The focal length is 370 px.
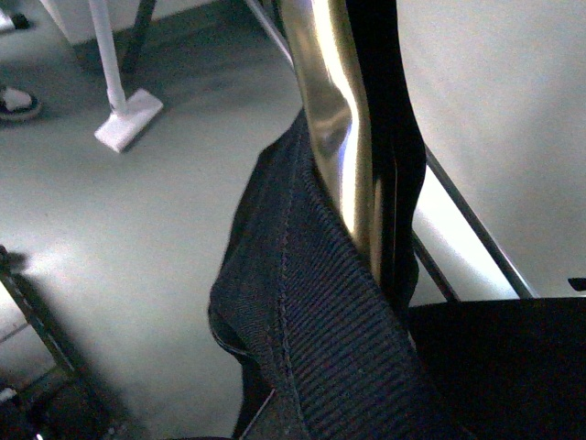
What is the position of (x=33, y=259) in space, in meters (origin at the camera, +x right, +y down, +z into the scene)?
(-0.725, 0.099, 1.007)

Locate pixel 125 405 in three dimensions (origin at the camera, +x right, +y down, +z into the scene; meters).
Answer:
(-0.444, 0.480, 0.957)

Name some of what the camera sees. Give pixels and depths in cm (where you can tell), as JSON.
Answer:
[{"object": "brass bar", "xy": [333, 110]}, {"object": "white-footed pole", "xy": [128, 119], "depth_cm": 118.6}]

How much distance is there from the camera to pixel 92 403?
918 mm

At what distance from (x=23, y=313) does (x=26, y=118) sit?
1.984 ft

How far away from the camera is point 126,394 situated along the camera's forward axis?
96.5cm

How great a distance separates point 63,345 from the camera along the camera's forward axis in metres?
0.96

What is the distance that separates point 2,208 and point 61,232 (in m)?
0.17

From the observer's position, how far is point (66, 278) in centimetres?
101.7

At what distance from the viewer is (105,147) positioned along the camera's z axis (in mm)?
1166

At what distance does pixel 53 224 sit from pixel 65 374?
1.385ft

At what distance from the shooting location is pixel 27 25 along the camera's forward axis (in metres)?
1.22

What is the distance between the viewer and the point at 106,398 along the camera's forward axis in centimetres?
95.0

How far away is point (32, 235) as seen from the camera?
40.38 inches
